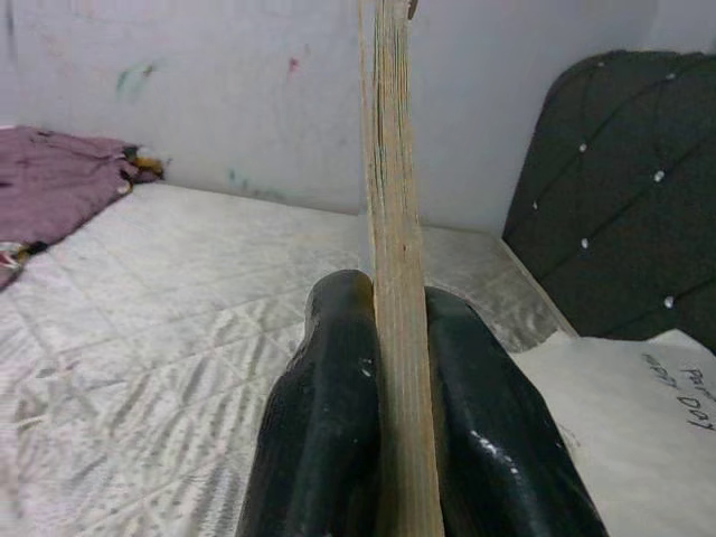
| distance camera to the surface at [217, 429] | 59 centimeters |
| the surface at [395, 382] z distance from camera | 7 centimeters |
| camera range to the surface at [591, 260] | 94 centimeters |
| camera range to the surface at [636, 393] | 54 centimeters |
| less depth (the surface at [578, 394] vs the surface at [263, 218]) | The surface at [578, 394] |
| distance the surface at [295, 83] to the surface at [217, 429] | 96 centimeters |
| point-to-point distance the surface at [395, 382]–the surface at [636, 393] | 58 centimeters |
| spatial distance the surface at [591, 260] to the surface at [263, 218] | 80 centimeters |
